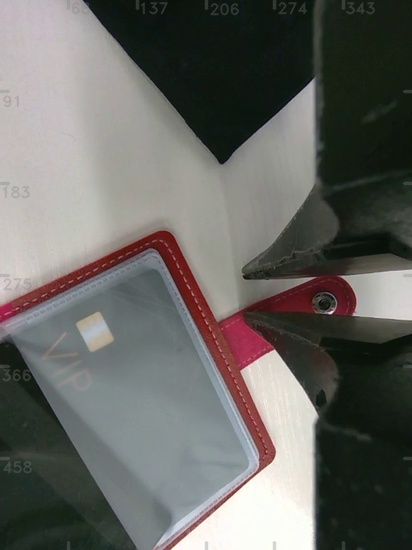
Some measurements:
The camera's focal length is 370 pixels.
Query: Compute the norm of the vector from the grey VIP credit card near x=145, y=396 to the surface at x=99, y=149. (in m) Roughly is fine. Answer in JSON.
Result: {"result_m": 0.09}
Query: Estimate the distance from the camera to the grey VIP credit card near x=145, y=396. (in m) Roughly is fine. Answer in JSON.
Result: {"result_m": 0.12}
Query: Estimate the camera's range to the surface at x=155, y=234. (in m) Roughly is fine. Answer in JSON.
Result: {"result_m": 0.13}
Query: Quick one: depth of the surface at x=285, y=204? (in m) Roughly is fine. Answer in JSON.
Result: {"result_m": 0.16}
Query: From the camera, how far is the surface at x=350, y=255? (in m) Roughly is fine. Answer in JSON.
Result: {"result_m": 0.06}
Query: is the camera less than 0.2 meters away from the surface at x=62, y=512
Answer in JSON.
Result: {"result": true}
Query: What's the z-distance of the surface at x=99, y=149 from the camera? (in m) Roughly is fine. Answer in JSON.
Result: {"result_m": 0.13}
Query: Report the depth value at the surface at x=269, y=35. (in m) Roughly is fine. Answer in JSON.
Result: {"result_m": 0.15}
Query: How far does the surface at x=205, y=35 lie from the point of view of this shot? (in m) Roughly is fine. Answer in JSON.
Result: {"result_m": 0.14}
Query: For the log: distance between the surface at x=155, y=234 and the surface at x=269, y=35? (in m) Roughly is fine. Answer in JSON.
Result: {"result_m": 0.09}
